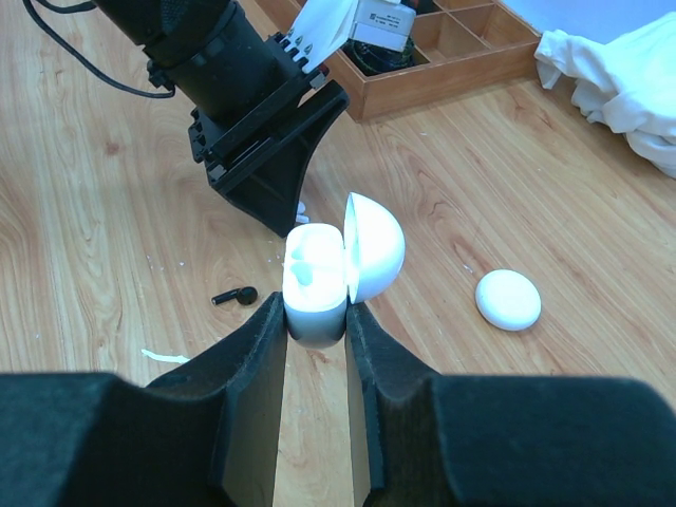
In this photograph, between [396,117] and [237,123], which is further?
[396,117]

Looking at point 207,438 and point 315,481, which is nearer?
point 207,438

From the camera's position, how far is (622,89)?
393mm

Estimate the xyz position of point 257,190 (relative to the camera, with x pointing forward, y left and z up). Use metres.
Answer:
(0.280, 0.053, 0.041)

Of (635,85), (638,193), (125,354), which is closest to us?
(125,354)

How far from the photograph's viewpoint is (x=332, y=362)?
0.286 metres

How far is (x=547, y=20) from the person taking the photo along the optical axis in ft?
2.017

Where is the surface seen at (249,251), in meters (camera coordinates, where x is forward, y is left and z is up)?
(0.327, 0.068, -0.001)

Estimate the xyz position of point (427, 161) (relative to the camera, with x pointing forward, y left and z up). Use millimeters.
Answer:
(411, -92, 90)

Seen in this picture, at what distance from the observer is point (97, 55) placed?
0.439m

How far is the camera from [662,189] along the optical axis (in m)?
0.433

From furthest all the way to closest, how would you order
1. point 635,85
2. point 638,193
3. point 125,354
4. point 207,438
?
point 638,193
point 635,85
point 125,354
point 207,438

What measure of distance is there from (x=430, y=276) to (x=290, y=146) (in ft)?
0.507

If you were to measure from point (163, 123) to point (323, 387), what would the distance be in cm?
29.3

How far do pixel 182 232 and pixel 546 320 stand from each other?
11.80 inches

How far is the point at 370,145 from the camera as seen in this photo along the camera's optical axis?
0.413 meters

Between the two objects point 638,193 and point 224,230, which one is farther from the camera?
point 638,193

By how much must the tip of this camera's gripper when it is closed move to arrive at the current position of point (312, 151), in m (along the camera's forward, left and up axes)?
(0.118, 0.008, 0.084)

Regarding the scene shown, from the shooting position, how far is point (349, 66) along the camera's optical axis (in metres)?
0.403

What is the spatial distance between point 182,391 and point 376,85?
38.5 centimetres

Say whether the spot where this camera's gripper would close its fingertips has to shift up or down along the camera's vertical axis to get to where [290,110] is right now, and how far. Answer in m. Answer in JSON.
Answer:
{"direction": "up", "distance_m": 0.105}

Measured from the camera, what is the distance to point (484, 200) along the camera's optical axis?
391 mm

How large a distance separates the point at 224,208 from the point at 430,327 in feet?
0.636

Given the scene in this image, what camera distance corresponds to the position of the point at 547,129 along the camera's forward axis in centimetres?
46.6

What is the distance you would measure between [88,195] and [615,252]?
467 mm

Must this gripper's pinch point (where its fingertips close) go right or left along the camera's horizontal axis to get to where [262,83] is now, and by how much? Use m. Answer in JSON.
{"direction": "left", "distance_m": 0.036}

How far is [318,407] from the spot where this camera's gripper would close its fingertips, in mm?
145
